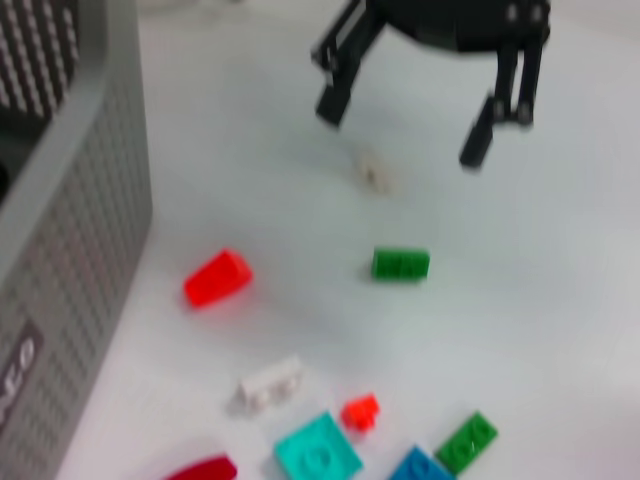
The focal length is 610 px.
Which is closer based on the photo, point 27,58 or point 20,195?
point 20,195

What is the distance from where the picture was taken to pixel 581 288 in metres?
0.372

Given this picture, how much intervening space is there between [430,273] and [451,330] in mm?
38

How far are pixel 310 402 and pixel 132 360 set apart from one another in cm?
9.2

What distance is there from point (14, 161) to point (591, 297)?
0.351 metres

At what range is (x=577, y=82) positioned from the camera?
19.04 inches

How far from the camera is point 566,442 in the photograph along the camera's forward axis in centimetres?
31.7

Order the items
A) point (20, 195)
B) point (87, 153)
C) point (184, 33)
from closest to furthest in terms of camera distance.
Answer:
point (20, 195) < point (87, 153) < point (184, 33)

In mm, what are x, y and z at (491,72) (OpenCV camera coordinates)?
(138, -133, 475)

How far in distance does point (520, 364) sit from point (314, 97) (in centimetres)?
22.6

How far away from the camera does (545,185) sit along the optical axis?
1.364 ft

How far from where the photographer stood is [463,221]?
1.274 ft

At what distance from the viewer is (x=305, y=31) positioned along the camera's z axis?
1.549ft

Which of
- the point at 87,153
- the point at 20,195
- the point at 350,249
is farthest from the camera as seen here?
the point at 350,249

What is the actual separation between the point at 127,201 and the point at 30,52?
0.099 m

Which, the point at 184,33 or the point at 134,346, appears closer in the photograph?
the point at 134,346

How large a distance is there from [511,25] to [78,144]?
0.178m

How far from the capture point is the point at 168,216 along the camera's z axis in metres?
0.360

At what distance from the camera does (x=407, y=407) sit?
31.5 centimetres

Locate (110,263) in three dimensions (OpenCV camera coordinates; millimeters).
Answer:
(-89, 9, 269)

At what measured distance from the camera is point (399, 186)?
397 millimetres

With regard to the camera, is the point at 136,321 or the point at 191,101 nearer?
the point at 136,321

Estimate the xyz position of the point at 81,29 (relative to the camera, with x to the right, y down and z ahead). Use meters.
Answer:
(-0.071, -0.066, 0.189)
